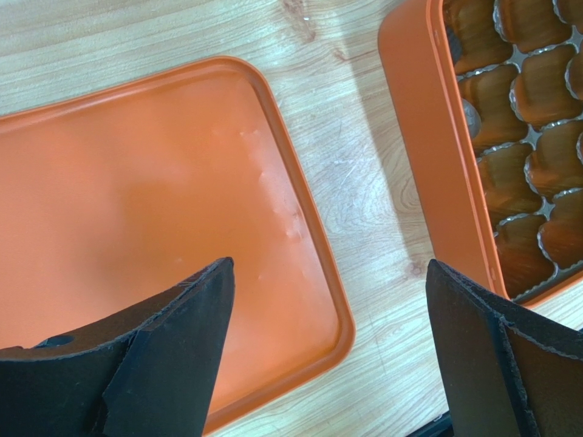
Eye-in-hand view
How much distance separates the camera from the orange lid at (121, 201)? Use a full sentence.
The distance between the camera and the orange lid at (121, 201) comes out to 207 mm.
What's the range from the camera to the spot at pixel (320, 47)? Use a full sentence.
From where the picture was taken, the spot at pixel (320, 47) is about 221 mm away.
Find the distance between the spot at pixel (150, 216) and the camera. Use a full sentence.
The spot at pixel (150, 216) has a depth from the camera of 211 mm.
